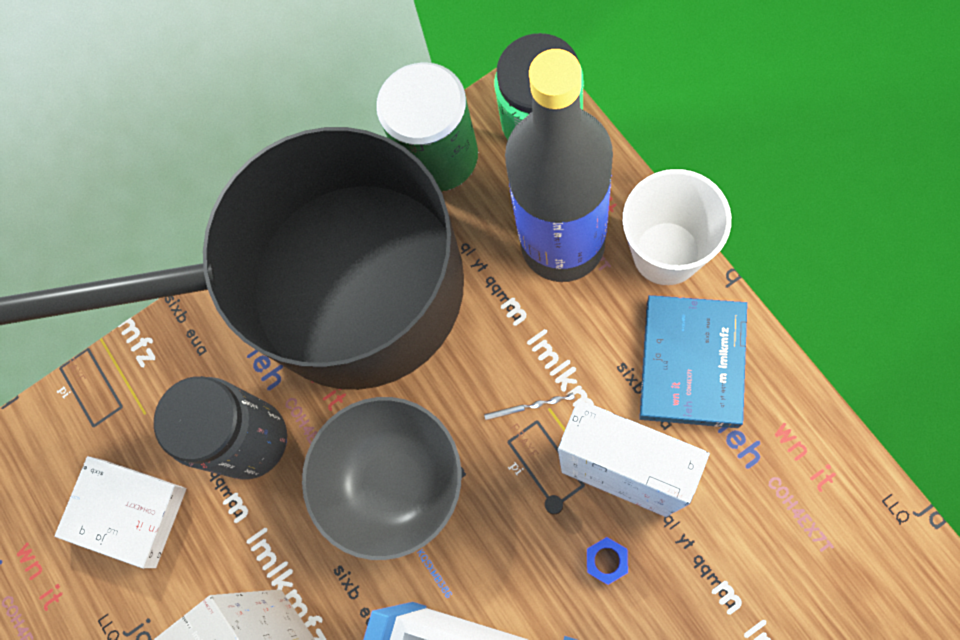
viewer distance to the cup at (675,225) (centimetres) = 83
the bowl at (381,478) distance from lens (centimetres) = 80
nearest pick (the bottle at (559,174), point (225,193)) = bottle at (559,174)
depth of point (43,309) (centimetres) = 73
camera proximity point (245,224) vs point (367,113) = point (245,224)
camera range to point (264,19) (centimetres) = 118
